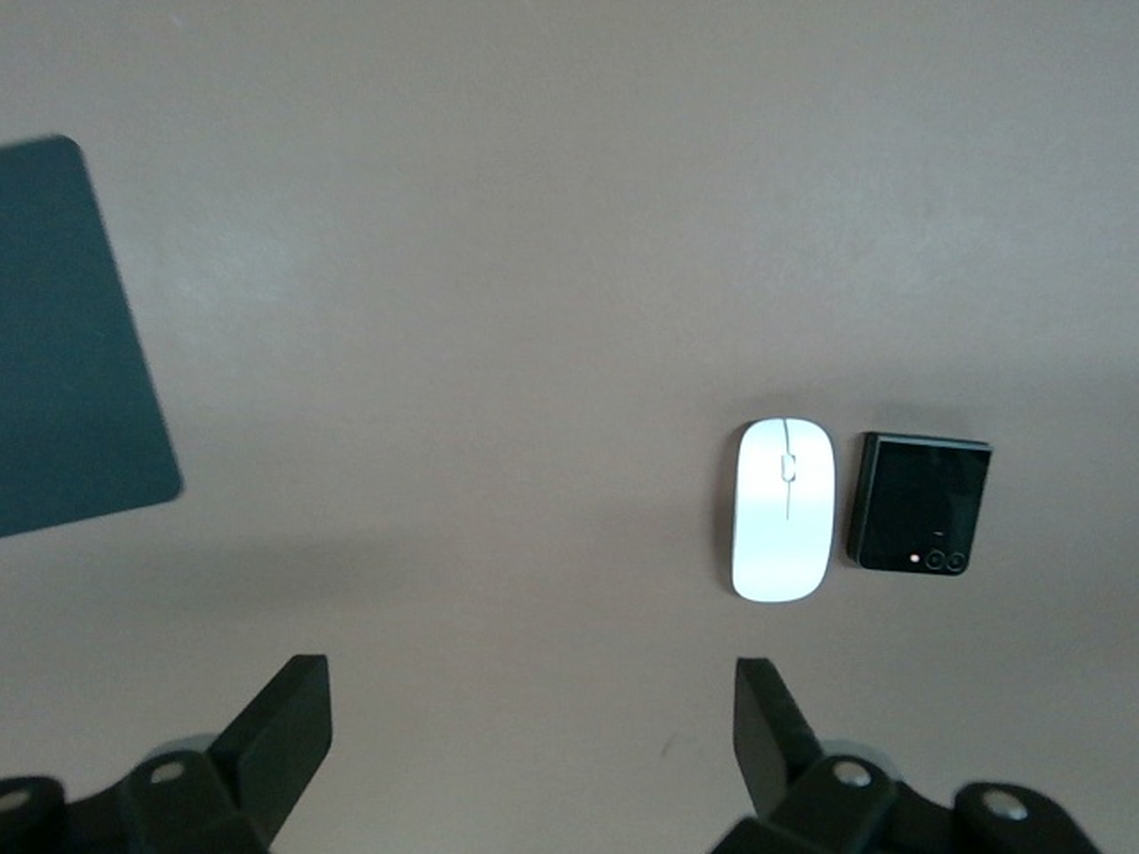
* **estimated 3D distance, the mouse near (783, 509) to the phone near (915, 506) (centimeters):** 8.8
* **width (the phone) (centimeters):** 7.9
